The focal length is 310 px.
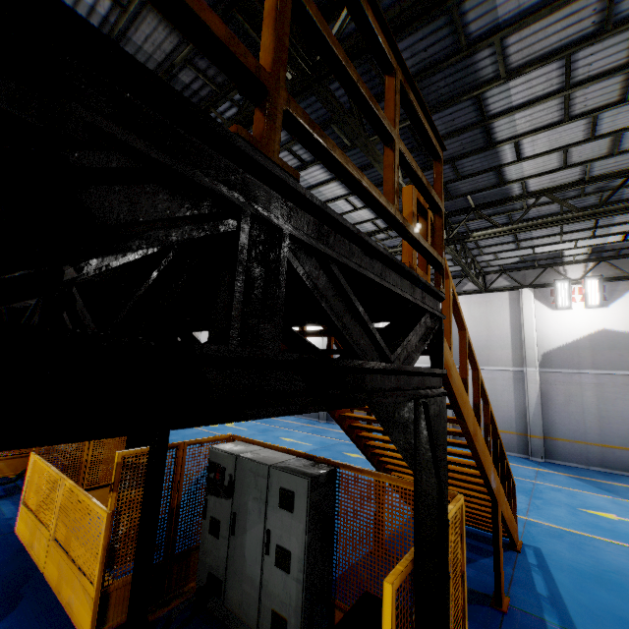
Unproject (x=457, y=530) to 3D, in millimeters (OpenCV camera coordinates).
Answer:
(1505, 2271, 3311)

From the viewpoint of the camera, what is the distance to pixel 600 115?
22.0ft

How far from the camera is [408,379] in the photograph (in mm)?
1929

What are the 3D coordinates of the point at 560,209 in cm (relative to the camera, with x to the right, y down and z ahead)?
(808, -343, 1032)

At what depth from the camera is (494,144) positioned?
7.66 metres

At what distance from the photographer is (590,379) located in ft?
44.9

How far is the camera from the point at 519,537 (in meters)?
7.21

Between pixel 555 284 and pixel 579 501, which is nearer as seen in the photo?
pixel 579 501

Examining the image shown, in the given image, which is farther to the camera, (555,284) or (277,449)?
(555,284)

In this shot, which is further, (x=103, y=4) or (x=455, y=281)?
(x=455, y=281)

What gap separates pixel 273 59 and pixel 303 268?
703mm

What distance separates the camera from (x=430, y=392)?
7.06 feet

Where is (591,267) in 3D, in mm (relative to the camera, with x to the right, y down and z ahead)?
(12611, -2128, 14336)

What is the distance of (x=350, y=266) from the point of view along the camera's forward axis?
138 centimetres

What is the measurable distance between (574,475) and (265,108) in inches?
661

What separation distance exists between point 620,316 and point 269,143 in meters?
18.2

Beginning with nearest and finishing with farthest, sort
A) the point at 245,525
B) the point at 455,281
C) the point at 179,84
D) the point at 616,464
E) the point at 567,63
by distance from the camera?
the point at 245,525 → the point at 567,63 → the point at 179,84 → the point at 616,464 → the point at 455,281

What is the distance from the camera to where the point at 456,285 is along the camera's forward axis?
17.8 meters

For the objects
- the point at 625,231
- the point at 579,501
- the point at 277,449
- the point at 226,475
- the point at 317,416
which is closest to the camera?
the point at 226,475

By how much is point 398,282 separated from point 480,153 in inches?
322

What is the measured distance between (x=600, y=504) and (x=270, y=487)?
11.0 metres

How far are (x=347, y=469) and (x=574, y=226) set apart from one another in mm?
12735

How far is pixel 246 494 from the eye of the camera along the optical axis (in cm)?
451
